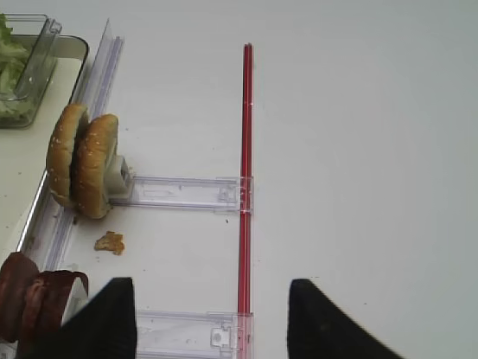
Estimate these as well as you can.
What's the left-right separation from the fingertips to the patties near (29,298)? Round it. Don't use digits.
Left: five inches.
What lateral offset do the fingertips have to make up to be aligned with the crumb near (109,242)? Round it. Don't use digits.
Left: four inches.
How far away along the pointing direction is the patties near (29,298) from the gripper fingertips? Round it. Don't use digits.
Five inches.
